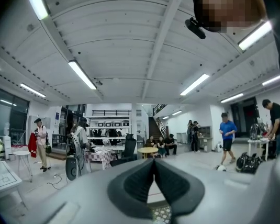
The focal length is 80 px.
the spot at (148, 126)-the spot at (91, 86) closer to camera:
the spot at (91, 86)
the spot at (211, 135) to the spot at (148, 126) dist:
358 centimetres
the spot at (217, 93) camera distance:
277 centimetres
